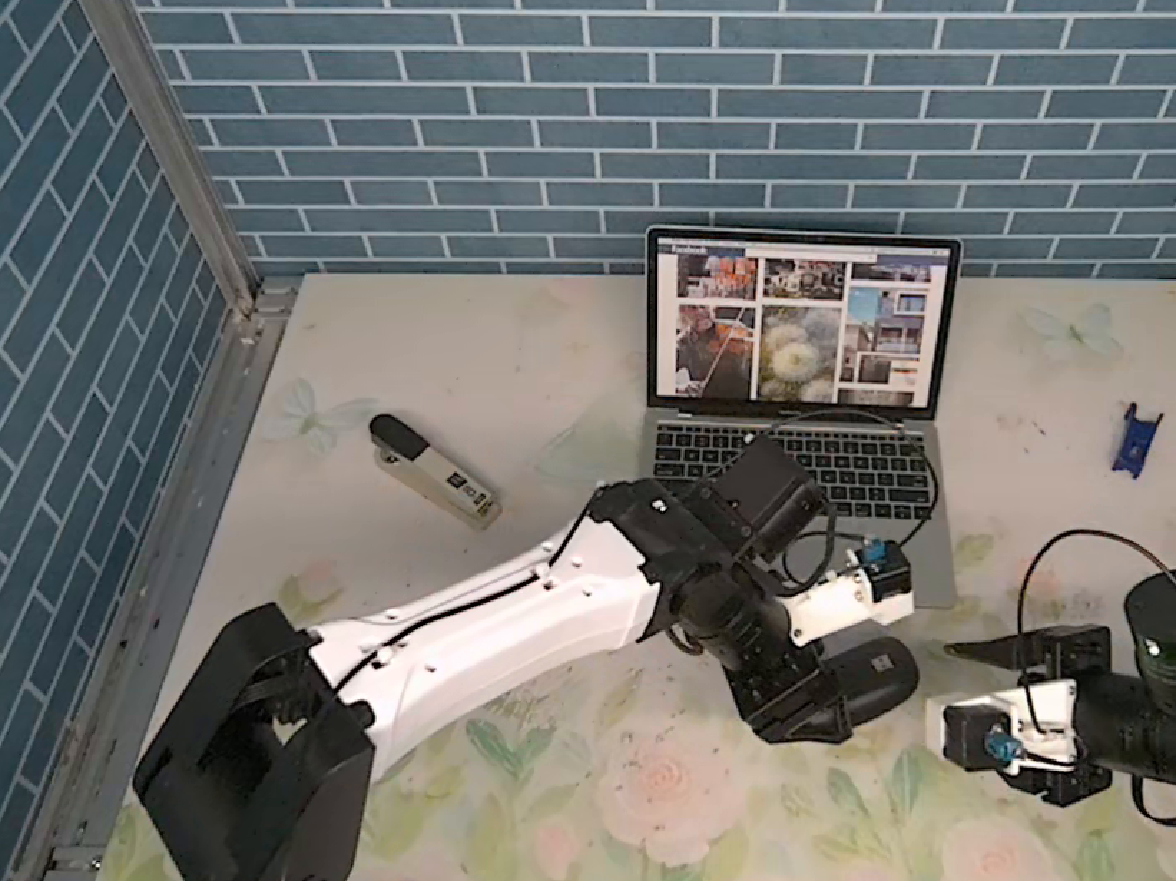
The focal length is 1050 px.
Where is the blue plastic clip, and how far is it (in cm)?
(1139, 431), 108.3 cm
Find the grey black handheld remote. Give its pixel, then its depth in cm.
(398, 447), 102.6 cm
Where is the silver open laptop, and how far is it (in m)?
(844, 335), 1.048 m
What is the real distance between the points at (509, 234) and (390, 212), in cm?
13.3
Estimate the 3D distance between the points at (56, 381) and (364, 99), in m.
0.39
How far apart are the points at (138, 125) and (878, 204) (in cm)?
77.6
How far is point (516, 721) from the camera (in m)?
0.90
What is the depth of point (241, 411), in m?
1.14
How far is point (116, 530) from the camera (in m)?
1.02
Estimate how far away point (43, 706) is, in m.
0.90
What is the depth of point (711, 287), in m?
1.03
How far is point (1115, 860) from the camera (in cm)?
83.3
